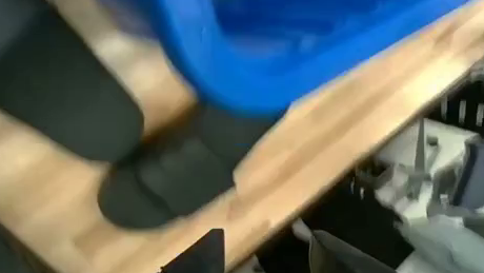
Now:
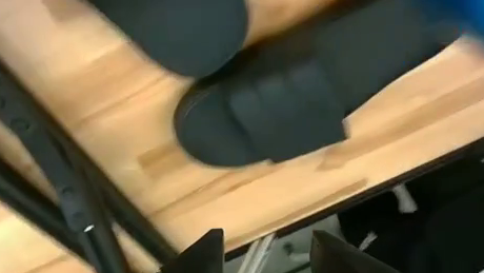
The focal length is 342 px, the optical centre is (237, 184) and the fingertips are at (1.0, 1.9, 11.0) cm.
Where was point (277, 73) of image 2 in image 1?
[172, 149]
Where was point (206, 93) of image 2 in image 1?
[121, 172]
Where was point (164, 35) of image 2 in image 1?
[83, 137]
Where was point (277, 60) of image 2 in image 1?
[170, 141]
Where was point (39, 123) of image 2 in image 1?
out of view
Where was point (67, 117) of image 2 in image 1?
[7, 215]
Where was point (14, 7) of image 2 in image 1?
out of view
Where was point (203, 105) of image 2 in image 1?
[119, 183]
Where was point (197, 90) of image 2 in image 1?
[113, 172]
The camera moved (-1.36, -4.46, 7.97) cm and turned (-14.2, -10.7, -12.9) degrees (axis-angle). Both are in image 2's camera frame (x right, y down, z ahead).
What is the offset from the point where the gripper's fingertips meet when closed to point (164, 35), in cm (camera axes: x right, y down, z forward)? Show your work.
Match in image 1: (83, 137)
Lens distortion: small
Without the rotation = (83, 137) rotated by (14.2, 10.7, 12.9) degrees = (170, 24)
Parallax in y = 24 - 35 = -11 px
Pixels from centre = 24 - 184 = -160 px
Depth = (focal length × move down - pixels from centre × move ahead) / parallax = (342 × (-4.46) - (-160) × 7.97) / (-11) = (-1525.32 - (-1275.2)) / (-11) = -250.12 / (-11) = 22.7 cm
Right of the camera = (x - centre x) × depth / focal length = (164 - 237) × 22.7 / 342 = -4.8 cm
Down from the camera = (y - centre y) × depth / focal length = (35 - 184) × 22.7 / 342 = -9.9 cm
From the fingertips = (right, down, depth) - fingertips = (-4.8, -9.9, 22.7) - (1.0, 1.9, 11.0) = (-5.8, -11.8, 11.7) cm
Would closing now pinch that exact spot? no
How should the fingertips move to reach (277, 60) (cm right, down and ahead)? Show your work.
Match in image 1: (170, 141)
Lens distortion: small
Without the rotation = (170, 141) rotated by (14.2, 10.7, 12.9) degrees = (254, 45)
Parallax in x = 254 - 277 = -23 px
Pixels from centre = 254 - 237 = 17 px
Depth = (focal length × move right - pixels from centre × move ahead) / parallax = (342 × (-1.36) - 17 × 7.97) / (-23) = (-465.12 - 135.49) / (-23) = -600.61 / (-23) = 26.1 cm
Right of the camera = (x - centre x) × depth / focal length = (277 - 237) × 26.1 / 342 = 3.1 cm
Down from the camera = (y - centre y) × depth / focal length = (60 - 184) × 26.1 / 342 = -9.5 cm
From the fingertips = (right, down, depth) - fingertips = (3.1, -9.5, 26.1) - (1.0, 1.9, 11.0) = (2.1, -11.4, 15.1) cm
Would closing now pinch that exact spot? no
